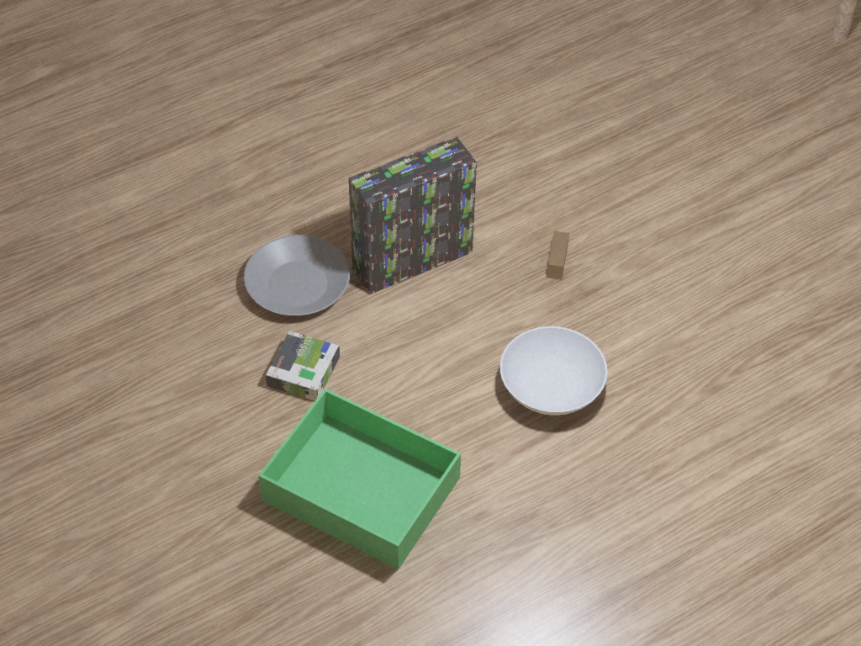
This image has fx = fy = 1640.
If you stretched a string from the block seen at (557, 255) straight to the plate seen at (297, 275), how long would it be? (Unit: centimetres) Roughly is fine. Say it as you would aloud. Answer: thirty-nine centimetres
what's the real distance the spot at pixel (70, 510) to the spot at pixel (84, 426)
(Unit: centimetres) Roughly is fine. Say it as you would aloud. Answer: fourteen centimetres
how far away is the box seen at (412, 214) from the camera in this shot
(Unit: centimetres) Roughly is fine. Say it as you would aloud. Answer: two hundred thirty-five centimetres
